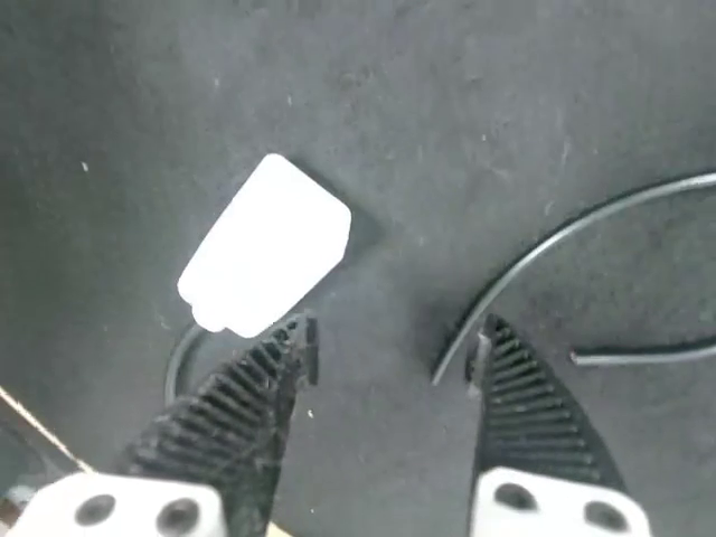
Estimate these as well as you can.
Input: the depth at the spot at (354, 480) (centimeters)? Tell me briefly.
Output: The spot at (354, 480) appears at a camera distance of 20.8 cm.
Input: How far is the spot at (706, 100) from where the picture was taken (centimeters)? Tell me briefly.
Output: The spot at (706, 100) is at a depth of 13.0 cm.
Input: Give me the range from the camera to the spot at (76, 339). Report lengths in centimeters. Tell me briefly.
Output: The spot at (76, 339) appears at a camera distance of 18.1 cm.
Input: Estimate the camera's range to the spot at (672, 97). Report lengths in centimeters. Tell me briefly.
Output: The spot at (672, 97) is at a depth of 13.0 cm.
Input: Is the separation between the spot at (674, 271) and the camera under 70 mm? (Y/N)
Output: N
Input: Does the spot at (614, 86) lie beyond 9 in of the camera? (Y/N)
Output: N
